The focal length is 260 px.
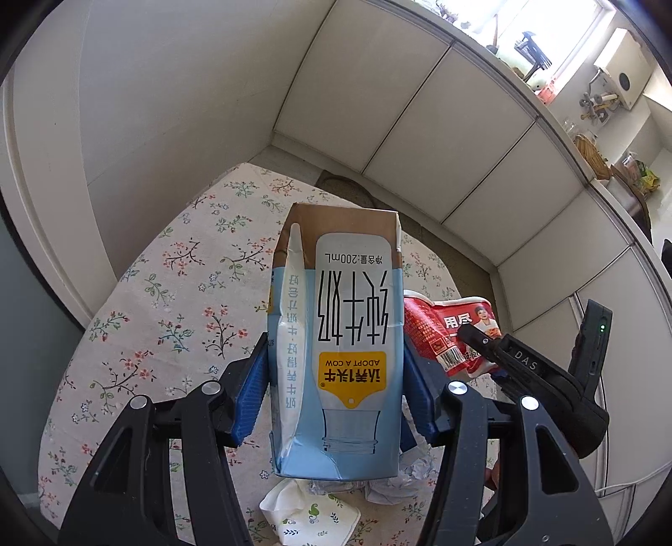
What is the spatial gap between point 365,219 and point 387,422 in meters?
0.086

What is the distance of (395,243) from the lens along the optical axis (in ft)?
0.367

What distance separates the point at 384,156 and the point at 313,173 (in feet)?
0.945

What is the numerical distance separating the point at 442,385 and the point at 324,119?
0.963 metres

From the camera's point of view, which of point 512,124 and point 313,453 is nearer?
point 313,453

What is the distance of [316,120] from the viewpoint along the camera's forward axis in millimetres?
835

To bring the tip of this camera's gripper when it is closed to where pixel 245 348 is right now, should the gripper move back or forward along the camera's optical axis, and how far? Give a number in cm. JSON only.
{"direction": "forward", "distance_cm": 12.8}

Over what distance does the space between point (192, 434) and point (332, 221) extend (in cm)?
9.7

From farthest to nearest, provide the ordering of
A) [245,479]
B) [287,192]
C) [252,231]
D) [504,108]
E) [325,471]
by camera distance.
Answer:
[504,108] > [287,192] > [252,231] > [245,479] > [325,471]

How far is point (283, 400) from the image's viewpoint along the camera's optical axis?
0.295ft

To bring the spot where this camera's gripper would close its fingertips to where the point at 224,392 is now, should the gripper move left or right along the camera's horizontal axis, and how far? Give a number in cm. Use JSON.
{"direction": "left", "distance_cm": 3.5}

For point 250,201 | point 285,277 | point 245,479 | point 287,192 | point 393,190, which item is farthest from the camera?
point 393,190

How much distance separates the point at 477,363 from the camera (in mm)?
204

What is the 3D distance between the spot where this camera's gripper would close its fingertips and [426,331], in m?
0.108

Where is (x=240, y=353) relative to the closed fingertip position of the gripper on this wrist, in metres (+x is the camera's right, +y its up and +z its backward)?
(-0.101, -0.048, -0.122)

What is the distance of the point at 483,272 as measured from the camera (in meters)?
1.168

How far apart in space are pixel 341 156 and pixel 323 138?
98 mm

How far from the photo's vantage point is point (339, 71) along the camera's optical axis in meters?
0.674

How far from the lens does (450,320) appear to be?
0.794 ft

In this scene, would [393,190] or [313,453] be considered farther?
[393,190]

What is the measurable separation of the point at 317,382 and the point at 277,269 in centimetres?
4.9

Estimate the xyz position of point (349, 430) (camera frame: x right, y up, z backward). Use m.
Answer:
(0.005, -0.059, -0.086)

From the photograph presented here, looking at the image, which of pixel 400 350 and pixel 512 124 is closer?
pixel 400 350

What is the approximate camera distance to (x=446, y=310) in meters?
0.249

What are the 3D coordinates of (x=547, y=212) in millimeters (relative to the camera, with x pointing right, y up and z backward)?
(923, 273, -827)

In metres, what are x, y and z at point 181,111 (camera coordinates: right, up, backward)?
(-0.278, 0.294, -0.336)

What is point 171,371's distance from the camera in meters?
0.206
